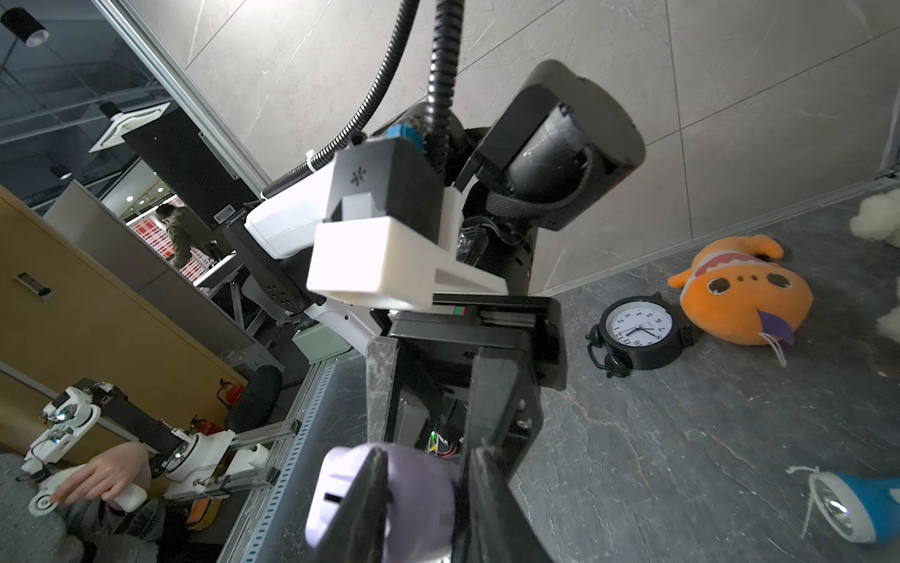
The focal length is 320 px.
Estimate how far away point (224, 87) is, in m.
0.572
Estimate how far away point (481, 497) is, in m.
0.072
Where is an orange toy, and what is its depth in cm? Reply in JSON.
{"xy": [745, 300], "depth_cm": 37.1}
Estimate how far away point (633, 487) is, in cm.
37.4
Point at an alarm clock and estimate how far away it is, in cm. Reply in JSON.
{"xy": [642, 331], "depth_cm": 46.9}
